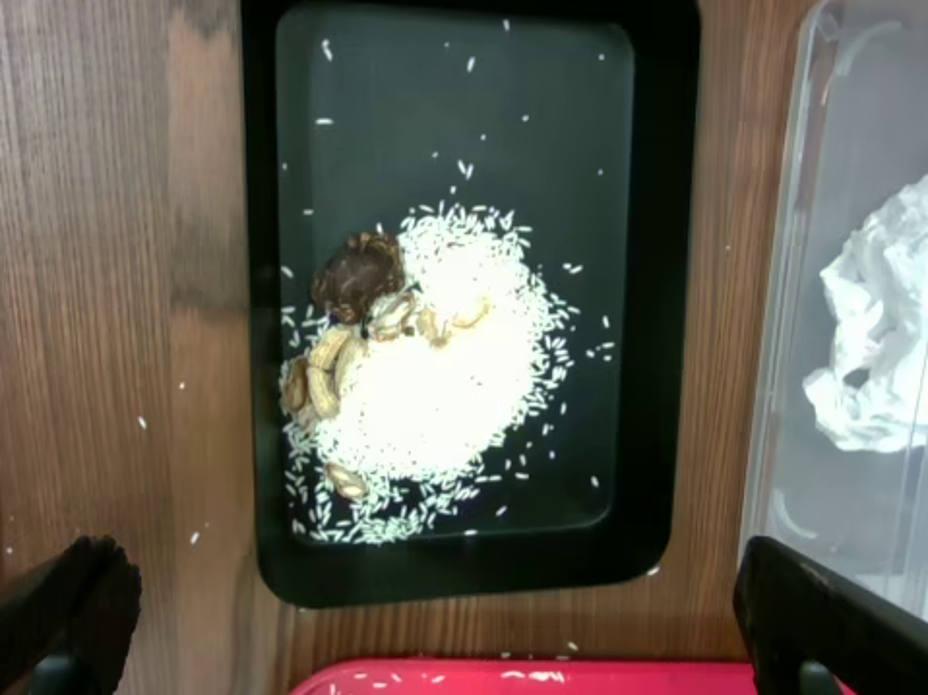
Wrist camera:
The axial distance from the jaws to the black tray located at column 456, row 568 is 16.3 centimetres.
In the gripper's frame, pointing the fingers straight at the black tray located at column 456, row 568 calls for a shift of 0.9 centimetres right and 16.5 centimetres down.
